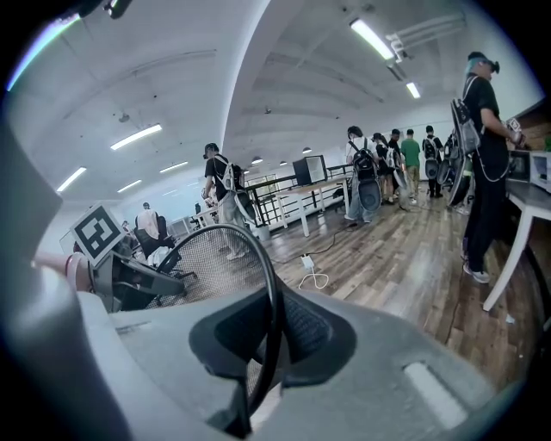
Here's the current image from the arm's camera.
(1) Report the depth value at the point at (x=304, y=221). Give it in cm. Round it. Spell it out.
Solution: Two hundred three centimetres.
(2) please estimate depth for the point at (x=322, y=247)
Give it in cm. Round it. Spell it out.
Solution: One hundred sixty-eight centimetres.
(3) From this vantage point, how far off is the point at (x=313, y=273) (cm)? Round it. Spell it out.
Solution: One hundred twenty-seven centimetres.
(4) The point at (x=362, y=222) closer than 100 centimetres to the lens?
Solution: Nope.
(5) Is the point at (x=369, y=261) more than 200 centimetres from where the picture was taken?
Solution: Nope.
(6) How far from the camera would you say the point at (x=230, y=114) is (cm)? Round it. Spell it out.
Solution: One hundred fifty-eight centimetres.
